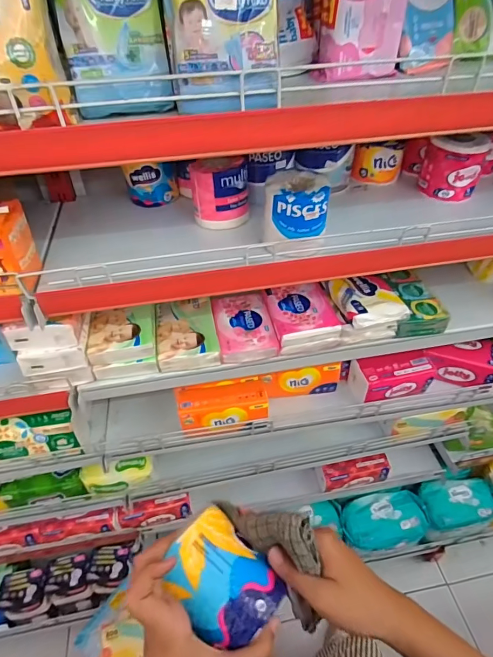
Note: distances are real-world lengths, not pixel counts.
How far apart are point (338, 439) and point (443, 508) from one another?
1.415ft

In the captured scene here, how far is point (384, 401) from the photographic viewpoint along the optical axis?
2.852ft

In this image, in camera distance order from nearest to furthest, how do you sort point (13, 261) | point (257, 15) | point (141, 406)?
1. point (257, 15)
2. point (13, 261)
3. point (141, 406)

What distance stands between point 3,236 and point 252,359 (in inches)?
16.23

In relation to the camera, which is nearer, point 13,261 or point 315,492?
point 13,261

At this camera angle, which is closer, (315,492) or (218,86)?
(218,86)

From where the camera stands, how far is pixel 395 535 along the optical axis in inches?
46.16

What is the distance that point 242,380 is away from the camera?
85.8 cm

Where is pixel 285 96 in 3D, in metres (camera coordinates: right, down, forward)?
(0.051, -0.300, 0.530)

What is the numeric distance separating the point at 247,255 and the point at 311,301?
0.234 m

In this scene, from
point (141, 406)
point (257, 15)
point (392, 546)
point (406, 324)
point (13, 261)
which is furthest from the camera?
point (392, 546)

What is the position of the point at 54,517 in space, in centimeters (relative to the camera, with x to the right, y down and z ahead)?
(-46.4, 45.6, 98.6)

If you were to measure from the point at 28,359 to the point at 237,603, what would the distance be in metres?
0.487

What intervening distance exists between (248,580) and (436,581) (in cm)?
137.2

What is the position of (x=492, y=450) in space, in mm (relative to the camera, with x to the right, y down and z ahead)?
(725, 361, 1207)

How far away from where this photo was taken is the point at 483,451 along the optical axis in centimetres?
120.9

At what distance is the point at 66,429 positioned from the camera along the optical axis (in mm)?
772

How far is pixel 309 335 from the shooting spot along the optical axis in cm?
71.3

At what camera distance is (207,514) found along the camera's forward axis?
372mm

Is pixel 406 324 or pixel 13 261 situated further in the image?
pixel 406 324

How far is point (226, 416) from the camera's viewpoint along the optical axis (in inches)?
31.46

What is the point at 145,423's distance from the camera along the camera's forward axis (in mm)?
901

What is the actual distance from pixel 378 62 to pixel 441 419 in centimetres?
80.6
